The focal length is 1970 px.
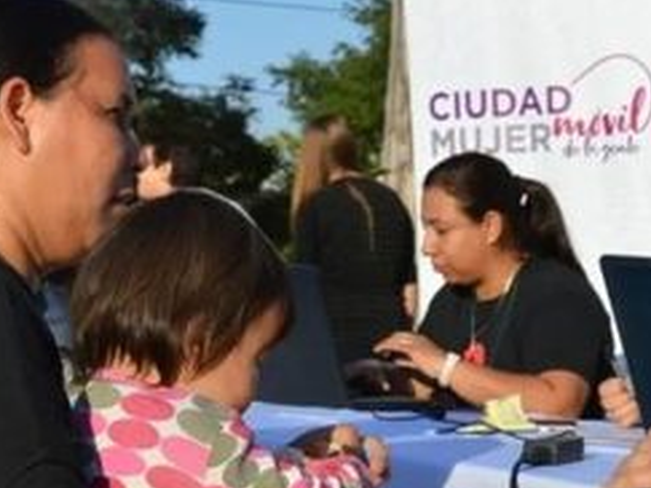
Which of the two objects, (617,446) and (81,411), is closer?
(81,411)

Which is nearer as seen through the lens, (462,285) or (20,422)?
(20,422)

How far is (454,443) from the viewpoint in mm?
2857

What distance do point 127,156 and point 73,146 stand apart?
84 mm

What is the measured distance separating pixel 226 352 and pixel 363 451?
0.30 meters

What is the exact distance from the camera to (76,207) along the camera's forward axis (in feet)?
6.51

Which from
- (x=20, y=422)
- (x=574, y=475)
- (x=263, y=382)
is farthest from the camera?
(x=263, y=382)

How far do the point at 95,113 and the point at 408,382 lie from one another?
2.74 metres

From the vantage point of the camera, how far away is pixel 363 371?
187 inches

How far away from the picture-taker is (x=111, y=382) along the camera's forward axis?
2.06 meters

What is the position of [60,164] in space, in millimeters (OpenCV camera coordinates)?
(-260, -78, 1963)

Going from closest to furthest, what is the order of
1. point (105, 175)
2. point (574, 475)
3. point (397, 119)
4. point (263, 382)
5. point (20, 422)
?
point (20, 422) → point (105, 175) → point (574, 475) → point (263, 382) → point (397, 119)

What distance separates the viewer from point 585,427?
3.25 m

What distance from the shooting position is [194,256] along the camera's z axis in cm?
204

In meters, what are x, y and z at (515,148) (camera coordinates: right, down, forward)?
(0.69, -0.35, 7.16)

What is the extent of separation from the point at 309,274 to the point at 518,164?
3355mm

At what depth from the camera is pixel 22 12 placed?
77.8 inches

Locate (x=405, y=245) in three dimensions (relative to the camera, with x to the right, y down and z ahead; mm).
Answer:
(274, 5, 6723)

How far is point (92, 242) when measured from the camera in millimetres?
2024

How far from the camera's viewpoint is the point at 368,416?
11.1 feet

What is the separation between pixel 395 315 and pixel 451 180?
226 cm

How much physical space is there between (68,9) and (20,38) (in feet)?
0.27

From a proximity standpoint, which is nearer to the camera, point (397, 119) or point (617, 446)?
point (617, 446)
